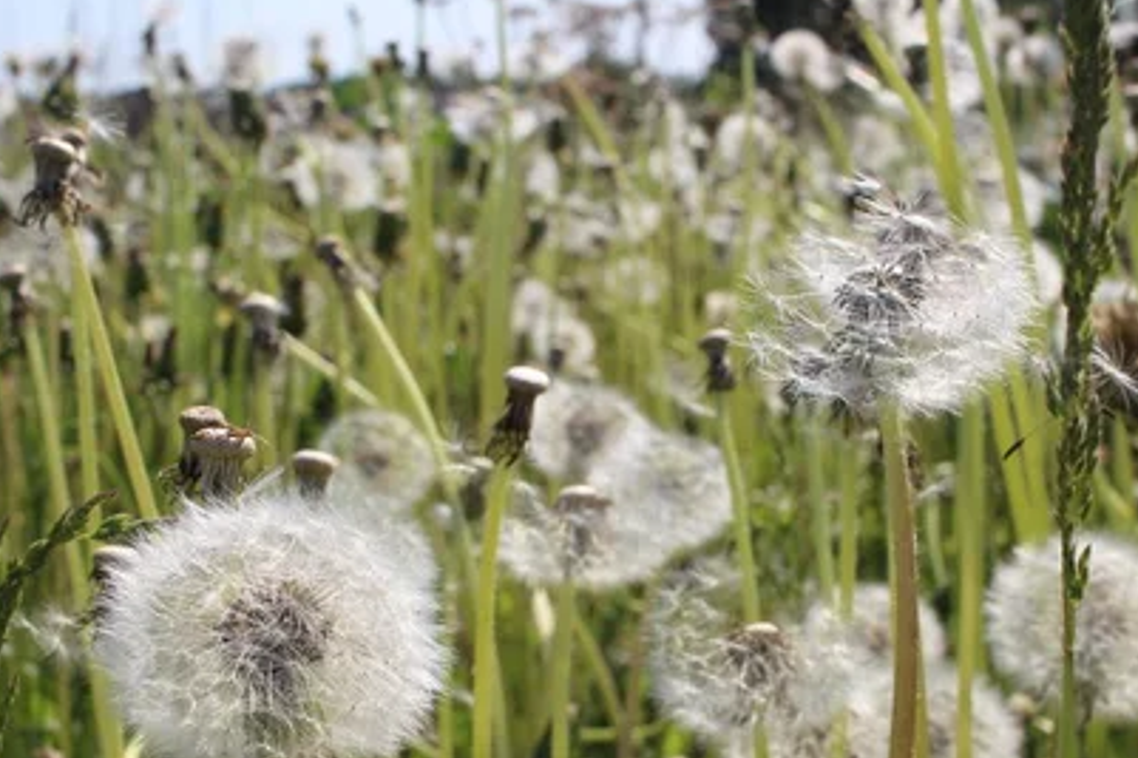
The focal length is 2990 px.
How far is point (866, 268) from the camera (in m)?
0.440
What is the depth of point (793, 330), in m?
0.445
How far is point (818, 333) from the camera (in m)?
0.441
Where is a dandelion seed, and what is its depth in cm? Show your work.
Position in the image: (273, 643)
Opposite edges: (97, 651), (435, 634)
Span in the image = √((435 − 97)² + (651 − 634)²) = 338 px
Physical span ≈ 4.6 cm
Distance = focal length × physical span / span in the image = 2990 × 4.6 / 338 = 40.7 cm
